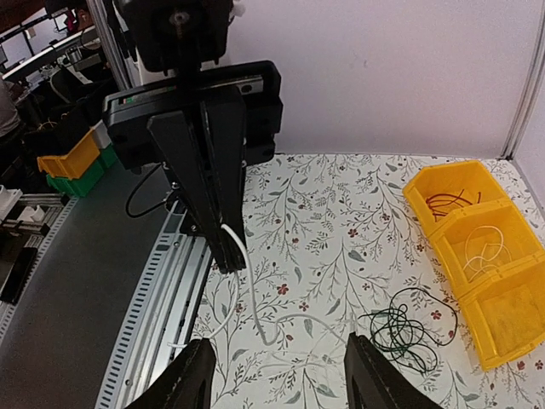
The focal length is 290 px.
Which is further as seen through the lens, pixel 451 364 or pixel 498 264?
pixel 498 264

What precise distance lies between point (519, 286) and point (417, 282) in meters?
0.20

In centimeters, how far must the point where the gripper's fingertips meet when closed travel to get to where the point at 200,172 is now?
8.2

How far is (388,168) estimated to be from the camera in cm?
61.5

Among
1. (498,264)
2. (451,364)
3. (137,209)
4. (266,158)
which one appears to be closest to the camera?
(266,158)

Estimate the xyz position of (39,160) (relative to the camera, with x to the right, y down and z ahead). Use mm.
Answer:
(-619, -111, 590)

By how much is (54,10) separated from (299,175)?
2.650ft

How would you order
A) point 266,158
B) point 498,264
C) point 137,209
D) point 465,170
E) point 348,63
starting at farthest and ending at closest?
1. point 137,209
2. point 348,63
3. point 465,170
4. point 498,264
5. point 266,158

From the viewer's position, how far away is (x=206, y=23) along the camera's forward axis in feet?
0.31

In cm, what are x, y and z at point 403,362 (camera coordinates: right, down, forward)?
(18.2, 22.4, 33.9)

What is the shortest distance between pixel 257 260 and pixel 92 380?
0.37m

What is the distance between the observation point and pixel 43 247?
58.1 centimetres

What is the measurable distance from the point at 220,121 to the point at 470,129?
73.3 centimetres

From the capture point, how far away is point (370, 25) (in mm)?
496

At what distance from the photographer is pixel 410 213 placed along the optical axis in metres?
0.52

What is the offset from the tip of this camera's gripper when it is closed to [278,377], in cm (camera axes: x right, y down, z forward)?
(0.5, 19.0, 26.0)

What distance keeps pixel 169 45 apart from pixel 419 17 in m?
0.58

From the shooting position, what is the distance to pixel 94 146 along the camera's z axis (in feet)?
2.16

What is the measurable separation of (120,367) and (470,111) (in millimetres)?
906

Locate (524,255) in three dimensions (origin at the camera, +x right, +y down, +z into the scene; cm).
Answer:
(43.3, 9.0, 36.7)

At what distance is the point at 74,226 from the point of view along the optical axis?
619 mm

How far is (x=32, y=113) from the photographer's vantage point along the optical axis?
2.31 meters

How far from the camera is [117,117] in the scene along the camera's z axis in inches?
4.92

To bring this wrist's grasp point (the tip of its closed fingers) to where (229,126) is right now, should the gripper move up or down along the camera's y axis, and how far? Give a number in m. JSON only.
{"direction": "up", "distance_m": 0.088}

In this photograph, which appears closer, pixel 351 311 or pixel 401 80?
pixel 351 311

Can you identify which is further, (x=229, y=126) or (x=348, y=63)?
(x=348, y=63)

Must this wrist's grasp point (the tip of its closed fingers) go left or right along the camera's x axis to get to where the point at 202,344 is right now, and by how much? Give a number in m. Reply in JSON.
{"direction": "left", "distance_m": 0.026}
